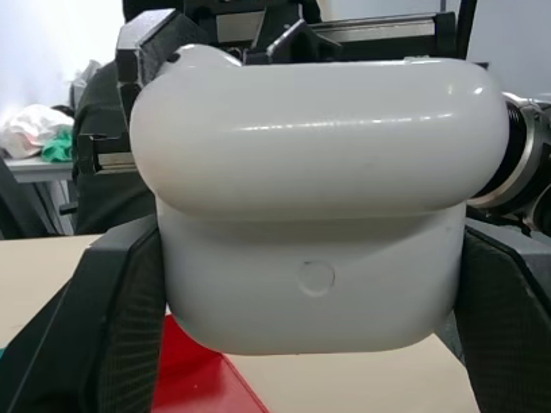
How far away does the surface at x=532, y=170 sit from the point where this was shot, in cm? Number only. 31.1
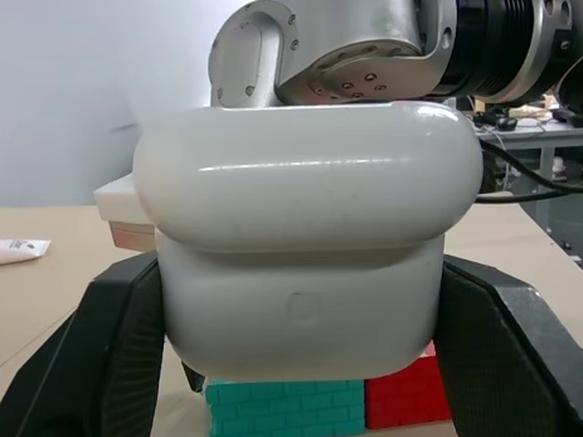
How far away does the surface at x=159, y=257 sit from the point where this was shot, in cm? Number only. 8.6
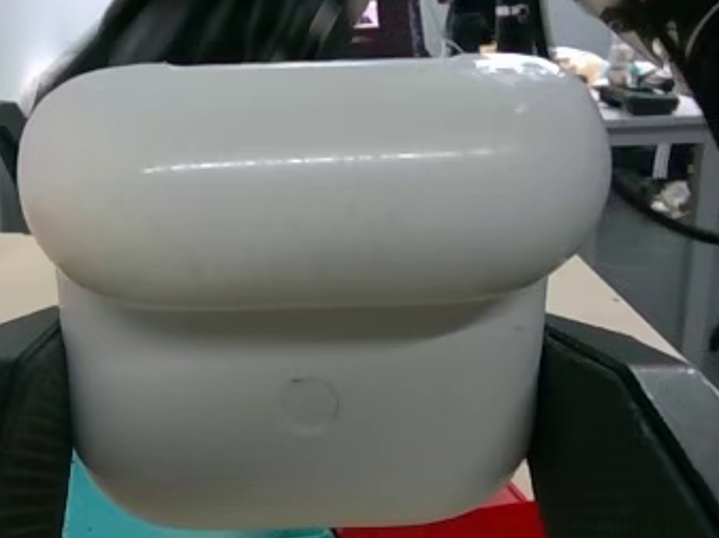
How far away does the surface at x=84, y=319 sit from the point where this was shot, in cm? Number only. 8.2
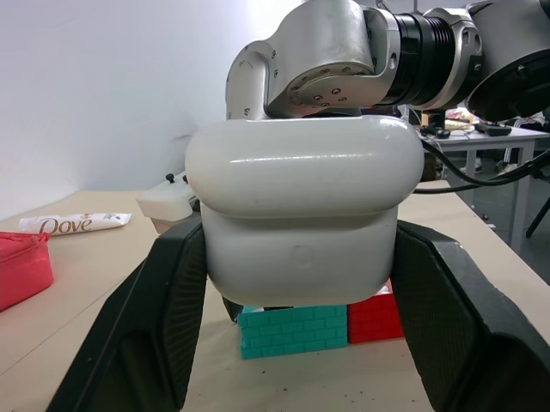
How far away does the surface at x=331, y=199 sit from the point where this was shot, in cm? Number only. 7.4
